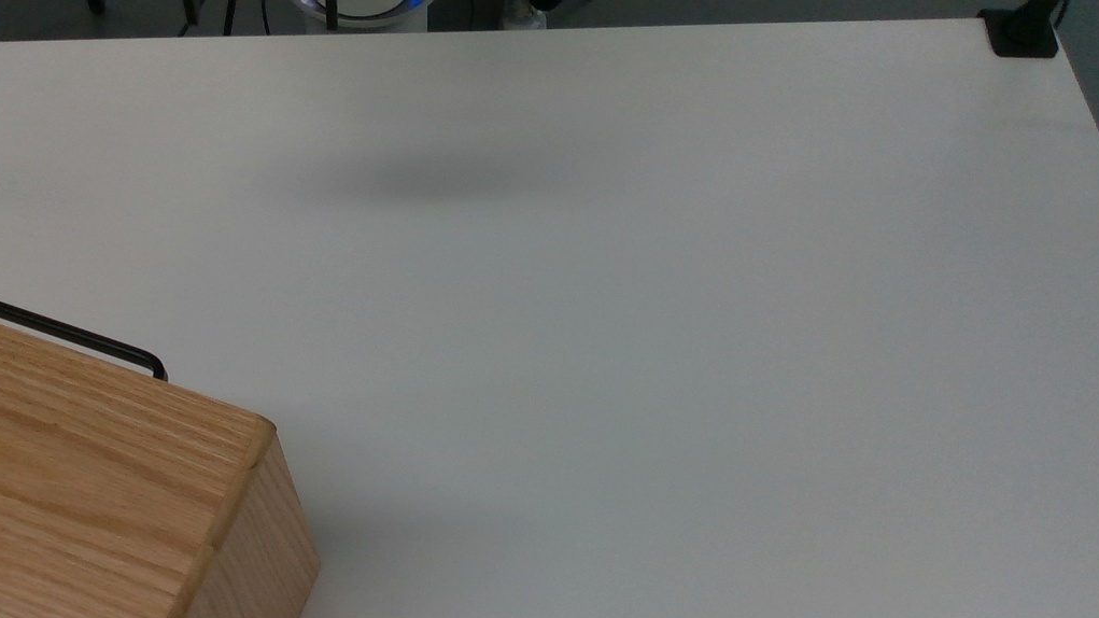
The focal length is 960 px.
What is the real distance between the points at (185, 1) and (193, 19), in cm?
1.6
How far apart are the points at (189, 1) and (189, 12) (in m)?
0.007
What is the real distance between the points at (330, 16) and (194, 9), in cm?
9.0
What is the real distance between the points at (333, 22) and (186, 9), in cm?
9.6
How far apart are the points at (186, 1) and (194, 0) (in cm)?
1.1
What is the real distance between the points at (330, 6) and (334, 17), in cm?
1.1
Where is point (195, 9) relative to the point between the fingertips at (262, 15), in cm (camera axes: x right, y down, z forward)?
-4.3, 0.0, -1.0
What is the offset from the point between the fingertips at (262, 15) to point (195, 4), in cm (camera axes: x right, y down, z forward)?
-4.3, -0.3, -1.0
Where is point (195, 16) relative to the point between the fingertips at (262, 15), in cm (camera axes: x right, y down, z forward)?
-4.3, 0.4, -1.0
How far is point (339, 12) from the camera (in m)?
0.643
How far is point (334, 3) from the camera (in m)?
0.637
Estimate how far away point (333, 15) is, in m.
0.640
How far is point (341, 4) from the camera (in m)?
0.638
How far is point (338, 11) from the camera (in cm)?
64.3
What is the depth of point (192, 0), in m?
0.631
